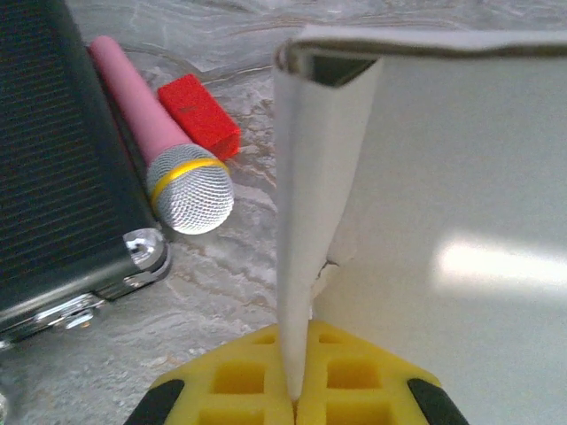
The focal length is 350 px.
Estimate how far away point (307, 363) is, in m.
0.068
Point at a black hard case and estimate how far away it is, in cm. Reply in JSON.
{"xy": [53, 177], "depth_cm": 16.9}
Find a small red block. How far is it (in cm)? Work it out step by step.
Position in the image: (199, 116)
Opposite edges: (171, 82), (234, 155)
Apparent size = sqrt((234 - 171)^2 + (155 - 82)^2) = 96 px
Real size: about 6.7 cm
Distance = focal length * real size / apparent size = 350 * 6.7 / 96 = 24.4 cm
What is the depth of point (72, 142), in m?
0.176
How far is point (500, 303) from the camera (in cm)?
13.3
